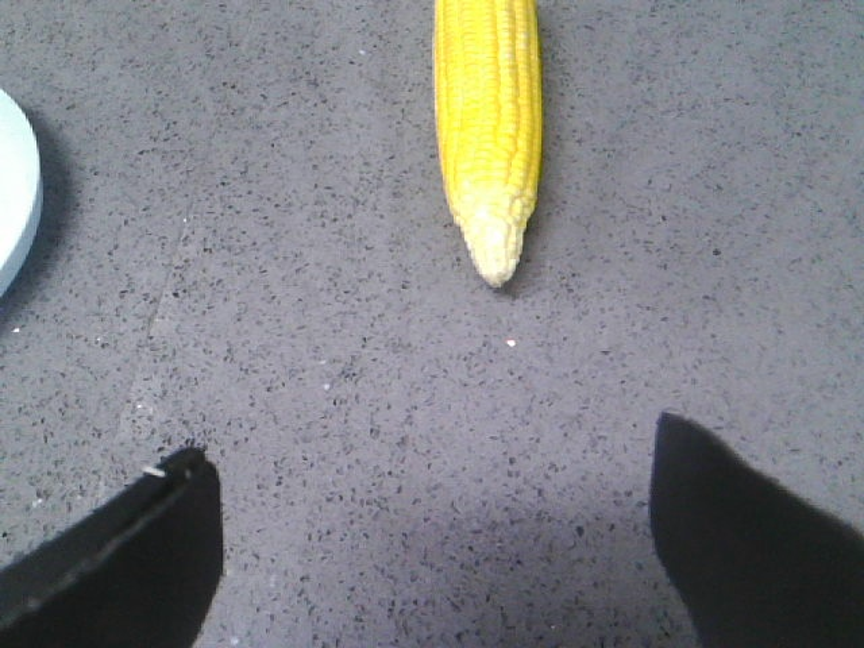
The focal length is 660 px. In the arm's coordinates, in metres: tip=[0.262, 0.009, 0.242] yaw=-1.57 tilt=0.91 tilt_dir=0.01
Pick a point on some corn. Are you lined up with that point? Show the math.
Corn: pixel (488, 41)
Going straight down, the gripper lands at: (451, 602)
Error right in the picture ≈ 0.024 m
Error up in the picture ≈ 0.219 m
Picture right, in the arm's axes = (cos(yaw), sin(yaw)) = (cos(-1.57), sin(-1.57)) = (0.001, -1.000)
Picture up, in the arm's axes = (-sin(yaw), cos(yaw)) = (1.000, 0.001)
Move = error right · picture right + error up · picture up = 0.024 · (0.001, -1.000) + 0.219 · (1.000, 0.001) = (0.219, -0.024) m
Goal = tip + move = (0.262, 0.009) + (0.219, -0.024) = (0.481, -0.015) m
Length of the move = √(0.219² + (-0.024)²) = 0.220 m
Lined up (within 0.02 m)? 0.220 ≥ 0.02, so no
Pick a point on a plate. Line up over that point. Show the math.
Plate: pixel (19, 154)
Going straight down, the gripper lands at: (451, 602)
Error right in the picture ≈ -0.188 m
Error up in the picture ≈ 0.186 m
Picture right, in the arm's axes = (cos(yaw), sin(yaw)) = (cos(-1.57), sin(-1.57)) = (0.001, -1.000)
Picture up, in the arm's axes = (-sin(yaw), cos(yaw)) = (1.000, 0.001)
Move = error right · picture right + error up · picture up = -0.188 · (0.001, -1.000) + 0.186 · (1.000, 0.001) = (0.186, 0.188) m
Goal = tip + move = (0.262, 0.009) + (0.186, 0.188) = (0.448, 0.197) m
Length of the move = √(0.186² + 0.188²) = 0.264 m
Lined up before the move (within 0.02 m)? 0.264 ≥ 0.02, so no
